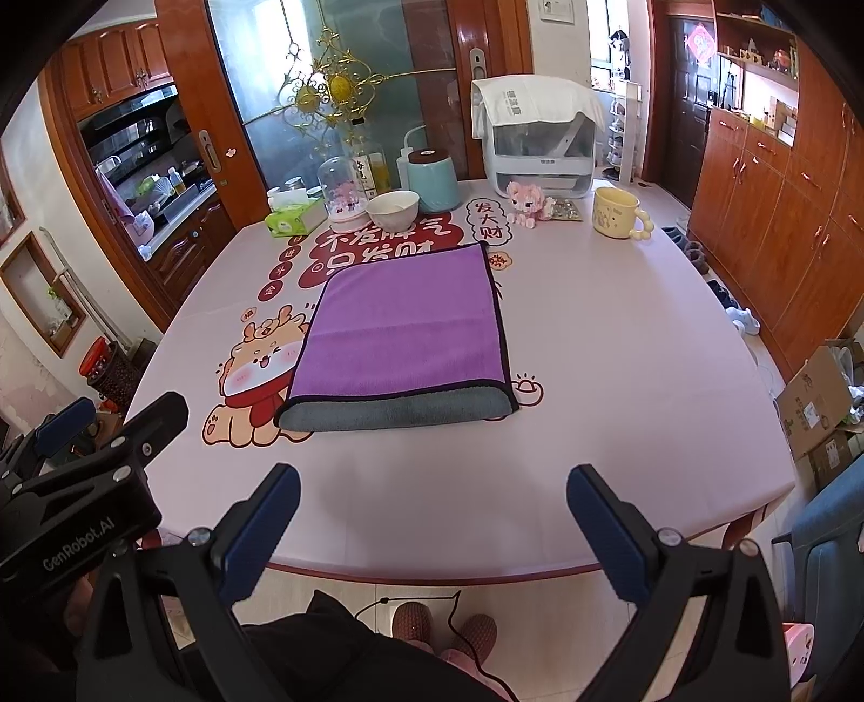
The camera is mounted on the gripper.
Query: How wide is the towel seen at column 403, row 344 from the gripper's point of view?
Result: 0.295 m.
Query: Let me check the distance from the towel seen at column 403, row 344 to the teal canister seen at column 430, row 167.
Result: 0.409 m.
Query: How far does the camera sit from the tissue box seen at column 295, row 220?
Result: 0.677 m.
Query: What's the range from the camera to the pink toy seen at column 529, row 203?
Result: 0.565 m.
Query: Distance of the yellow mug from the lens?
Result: 0.500 m.
